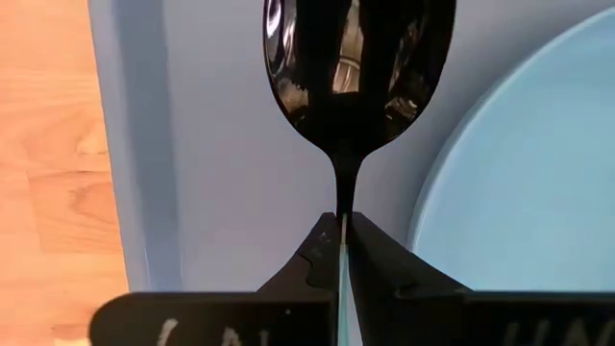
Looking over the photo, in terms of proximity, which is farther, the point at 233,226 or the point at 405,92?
the point at 233,226

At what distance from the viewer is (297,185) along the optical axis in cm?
16.9

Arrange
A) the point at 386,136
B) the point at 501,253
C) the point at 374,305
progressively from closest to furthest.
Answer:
the point at 374,305 < the point at 386,136 < the point at 501,253

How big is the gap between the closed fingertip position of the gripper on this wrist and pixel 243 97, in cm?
8.1

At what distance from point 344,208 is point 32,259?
6.59 inches

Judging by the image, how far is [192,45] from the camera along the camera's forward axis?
139mm

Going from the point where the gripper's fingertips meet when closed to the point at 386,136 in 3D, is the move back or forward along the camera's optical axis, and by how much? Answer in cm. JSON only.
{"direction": "back", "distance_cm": 2.1}

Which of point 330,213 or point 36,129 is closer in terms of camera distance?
point 330,213

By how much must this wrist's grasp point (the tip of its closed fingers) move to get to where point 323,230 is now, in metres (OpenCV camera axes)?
(-0.006, -0.004, -0.021)

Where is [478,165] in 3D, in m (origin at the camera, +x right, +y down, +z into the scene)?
(0.096, -0.006, 0.176)

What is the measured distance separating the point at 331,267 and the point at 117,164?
5.16 inches

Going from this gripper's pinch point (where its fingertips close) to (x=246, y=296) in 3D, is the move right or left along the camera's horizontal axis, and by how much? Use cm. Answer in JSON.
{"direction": "left", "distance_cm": 1.7}

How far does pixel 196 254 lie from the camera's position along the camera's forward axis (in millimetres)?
172

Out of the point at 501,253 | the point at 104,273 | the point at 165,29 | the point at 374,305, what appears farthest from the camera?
the point at 501,253

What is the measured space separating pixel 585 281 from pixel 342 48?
0.857ft

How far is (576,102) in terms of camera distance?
0.568 feet

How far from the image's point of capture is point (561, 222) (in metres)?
0.202

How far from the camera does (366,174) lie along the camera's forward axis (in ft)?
0.573

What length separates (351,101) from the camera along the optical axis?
0.278ft

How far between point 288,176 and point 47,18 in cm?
12.3

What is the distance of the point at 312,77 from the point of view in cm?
8.3

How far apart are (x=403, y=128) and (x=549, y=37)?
144 mm

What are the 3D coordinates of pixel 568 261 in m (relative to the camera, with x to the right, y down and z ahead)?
(0.180, 0.060, 0.214)

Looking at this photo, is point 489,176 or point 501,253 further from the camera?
point 501,253

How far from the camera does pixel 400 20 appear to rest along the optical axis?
77 millimetres

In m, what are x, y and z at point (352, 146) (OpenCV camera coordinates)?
(0.012, -0.008, 0.090)
